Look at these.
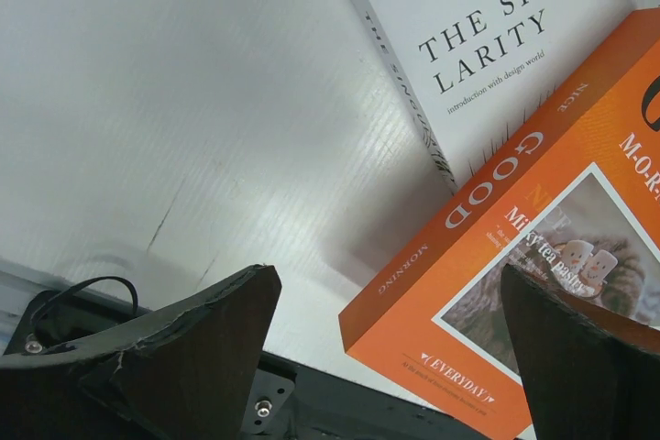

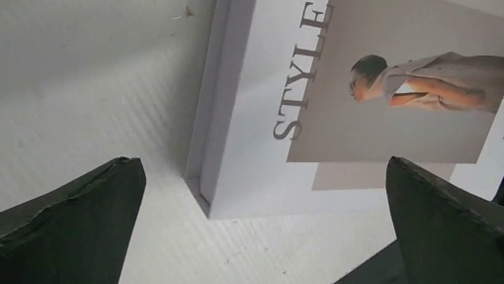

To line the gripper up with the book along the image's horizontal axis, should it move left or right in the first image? right
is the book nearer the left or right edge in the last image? right
